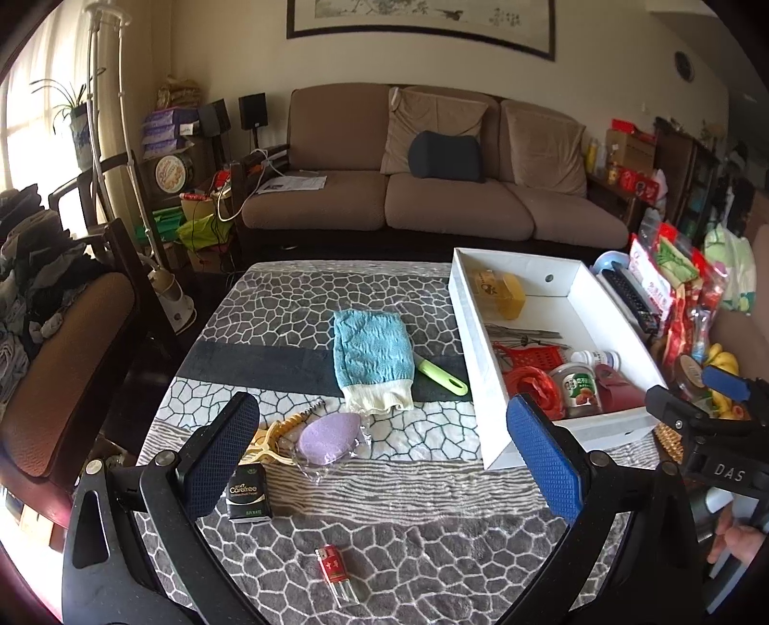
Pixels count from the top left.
Sorting the image centre and the white cardboard box at (x=567, y=300) by x ascending, which comes first, the object or the centre?
1: the centre
2: the object
1
If a hand at the photo's centre reaches for the white bottle at (x=607, y=359), does it go right or left?
1: right
2: left
1
